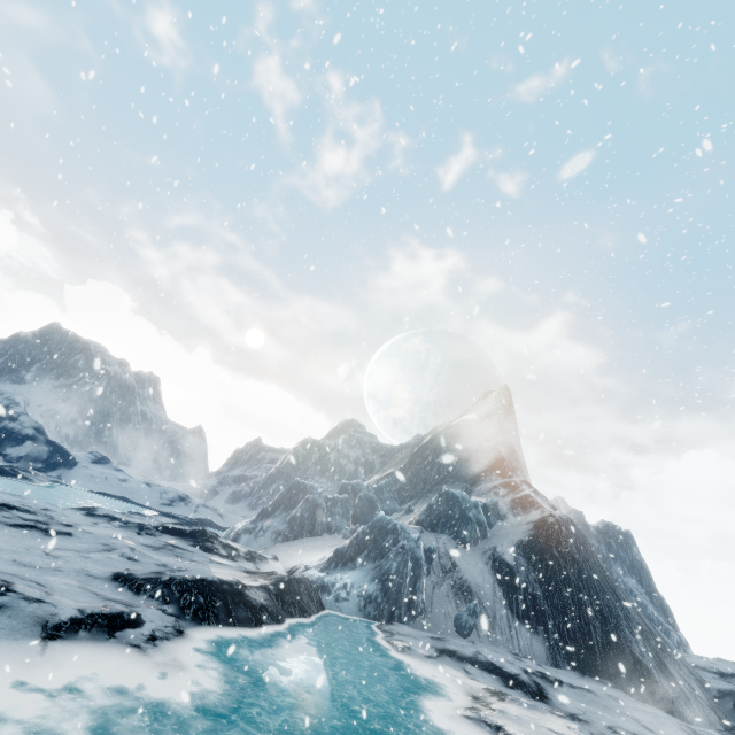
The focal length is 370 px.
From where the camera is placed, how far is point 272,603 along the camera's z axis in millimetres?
15781

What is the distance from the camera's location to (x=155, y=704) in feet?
23.4

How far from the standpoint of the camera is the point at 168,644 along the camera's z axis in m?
9.34

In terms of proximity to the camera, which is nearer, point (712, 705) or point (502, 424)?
point (712, 705)

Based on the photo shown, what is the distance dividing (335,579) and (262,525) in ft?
47.5

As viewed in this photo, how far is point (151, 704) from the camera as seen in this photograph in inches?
279

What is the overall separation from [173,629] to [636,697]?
26.4 meters

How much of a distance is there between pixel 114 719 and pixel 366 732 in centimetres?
562

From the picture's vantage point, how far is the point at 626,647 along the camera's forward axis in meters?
23.8

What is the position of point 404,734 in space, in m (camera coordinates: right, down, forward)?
(0.94, 9.22, 9.23)

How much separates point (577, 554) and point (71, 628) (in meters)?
32.3

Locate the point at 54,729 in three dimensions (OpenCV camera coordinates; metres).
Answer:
(-4.88, 5.65, 5.73)

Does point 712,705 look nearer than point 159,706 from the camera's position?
No

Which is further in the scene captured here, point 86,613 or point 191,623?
point 191,623

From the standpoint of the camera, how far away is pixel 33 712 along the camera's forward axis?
19.4 feet

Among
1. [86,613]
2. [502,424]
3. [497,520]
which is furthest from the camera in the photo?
[502,424]

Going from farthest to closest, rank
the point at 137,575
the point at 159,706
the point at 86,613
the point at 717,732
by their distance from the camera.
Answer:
the point at 717,732 → the point at 137,575 → the point at 86,613 → the point at 159,706

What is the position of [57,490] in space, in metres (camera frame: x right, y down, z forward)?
(-29.16, 11.63, 34.62)

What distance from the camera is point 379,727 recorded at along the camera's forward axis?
9.16 metres

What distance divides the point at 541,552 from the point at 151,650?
28.6 m

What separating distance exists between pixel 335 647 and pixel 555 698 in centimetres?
949

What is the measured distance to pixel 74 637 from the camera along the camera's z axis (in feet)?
26.5

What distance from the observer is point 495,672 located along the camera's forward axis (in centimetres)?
1591
